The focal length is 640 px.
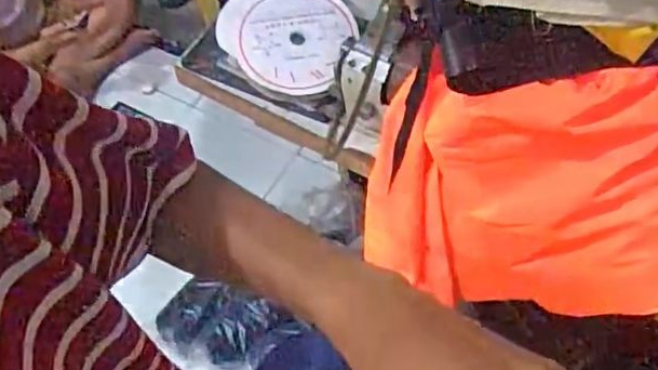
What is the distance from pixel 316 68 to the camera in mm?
1009

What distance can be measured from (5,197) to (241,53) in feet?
2.604

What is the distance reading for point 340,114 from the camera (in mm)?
1014

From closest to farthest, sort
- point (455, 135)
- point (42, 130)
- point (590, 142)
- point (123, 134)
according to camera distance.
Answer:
point (42, 130) < point (123, 134) < point (590, 142) < point (455, 135)

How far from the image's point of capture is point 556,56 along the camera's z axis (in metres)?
0.715

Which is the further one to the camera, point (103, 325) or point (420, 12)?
point (420, 12)

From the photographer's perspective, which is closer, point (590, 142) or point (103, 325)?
point (103, 325)

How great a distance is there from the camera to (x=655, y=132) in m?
0.719

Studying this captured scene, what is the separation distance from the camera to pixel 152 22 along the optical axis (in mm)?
1891

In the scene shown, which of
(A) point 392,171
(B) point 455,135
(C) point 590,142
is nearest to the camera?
(C) point 590,142

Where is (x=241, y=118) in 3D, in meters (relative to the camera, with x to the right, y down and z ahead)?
(-0.149, -0.114, 1.110)

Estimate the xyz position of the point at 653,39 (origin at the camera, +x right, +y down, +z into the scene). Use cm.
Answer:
(35.8, -16.1, 68.8)

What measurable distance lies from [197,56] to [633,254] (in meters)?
0.741

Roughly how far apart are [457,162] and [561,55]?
201 millimetres

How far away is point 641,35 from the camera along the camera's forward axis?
687 millimetres

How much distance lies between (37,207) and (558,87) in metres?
0.596

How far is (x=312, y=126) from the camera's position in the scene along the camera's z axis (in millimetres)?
1045

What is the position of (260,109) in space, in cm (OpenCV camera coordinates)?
(-11.3, -12.5, 107.9)

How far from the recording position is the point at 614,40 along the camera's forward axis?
69.4cm

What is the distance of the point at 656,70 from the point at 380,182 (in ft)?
1.377

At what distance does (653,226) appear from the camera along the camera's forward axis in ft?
2.549

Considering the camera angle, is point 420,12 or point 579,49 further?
point 420,12

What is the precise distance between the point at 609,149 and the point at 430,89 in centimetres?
22.8
